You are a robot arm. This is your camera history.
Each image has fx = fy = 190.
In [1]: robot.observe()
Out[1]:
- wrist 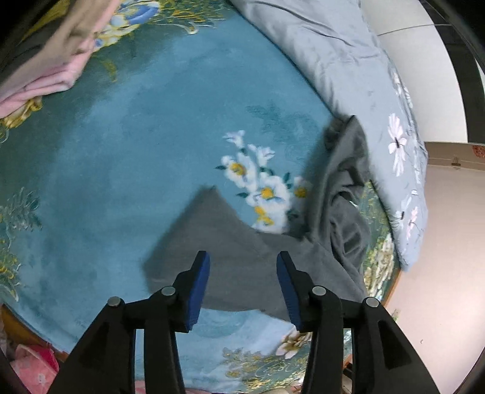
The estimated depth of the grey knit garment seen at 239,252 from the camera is 27 cm.
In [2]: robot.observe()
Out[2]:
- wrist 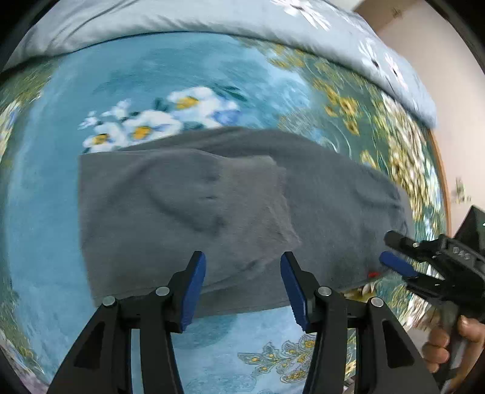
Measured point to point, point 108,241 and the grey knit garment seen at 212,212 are 11 cm apart.
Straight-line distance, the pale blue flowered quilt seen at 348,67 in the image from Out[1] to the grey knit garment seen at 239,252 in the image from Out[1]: 50 cm.
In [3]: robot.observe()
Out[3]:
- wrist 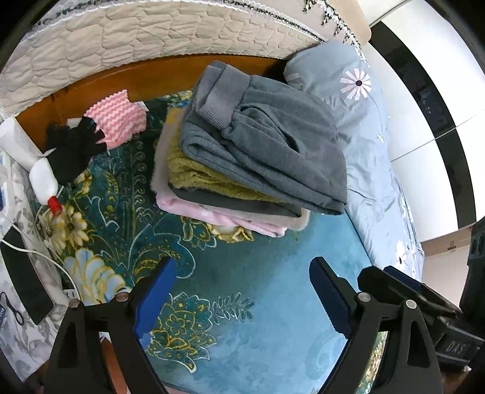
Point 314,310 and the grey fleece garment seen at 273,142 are 46 cm apart.
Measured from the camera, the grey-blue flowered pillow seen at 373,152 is 57 cm away.
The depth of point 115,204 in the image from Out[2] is 15 cm.
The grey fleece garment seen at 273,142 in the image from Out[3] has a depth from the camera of 19 cm.
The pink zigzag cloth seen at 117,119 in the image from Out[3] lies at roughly 31 cm from the camera.
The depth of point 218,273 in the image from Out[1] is 26 cm.
